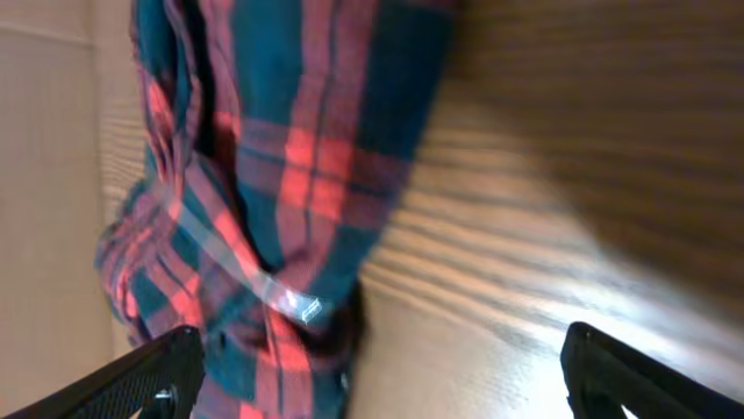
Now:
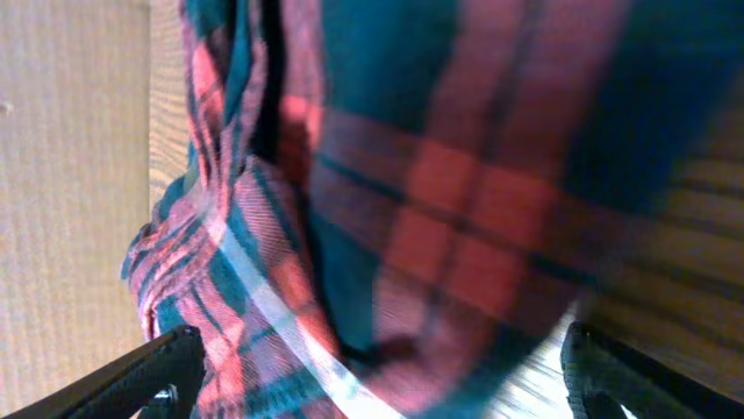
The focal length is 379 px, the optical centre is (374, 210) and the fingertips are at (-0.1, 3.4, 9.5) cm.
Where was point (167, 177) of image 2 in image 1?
[122, 190]
